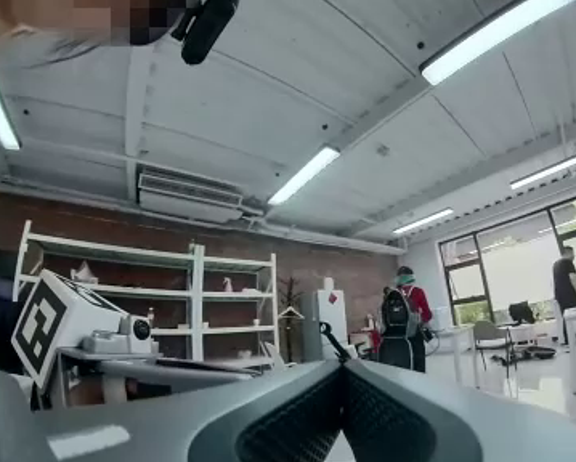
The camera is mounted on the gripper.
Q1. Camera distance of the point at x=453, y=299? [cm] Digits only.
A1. 459

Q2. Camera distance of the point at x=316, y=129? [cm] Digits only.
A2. 240

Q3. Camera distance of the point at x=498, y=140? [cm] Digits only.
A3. 219

